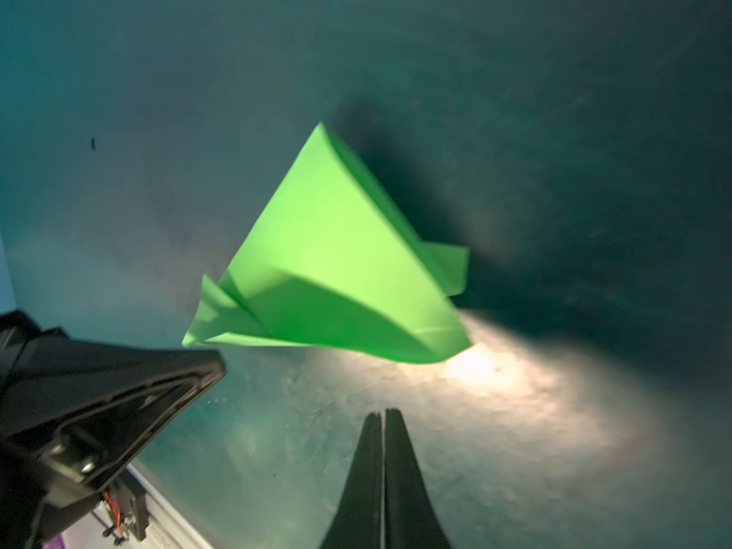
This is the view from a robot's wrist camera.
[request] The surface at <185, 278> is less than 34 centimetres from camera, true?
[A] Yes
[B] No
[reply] A
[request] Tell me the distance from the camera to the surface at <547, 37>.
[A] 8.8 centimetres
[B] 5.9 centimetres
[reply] A
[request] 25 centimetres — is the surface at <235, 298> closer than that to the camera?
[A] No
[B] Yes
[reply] B
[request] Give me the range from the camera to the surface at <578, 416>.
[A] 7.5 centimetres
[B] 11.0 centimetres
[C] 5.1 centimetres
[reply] B
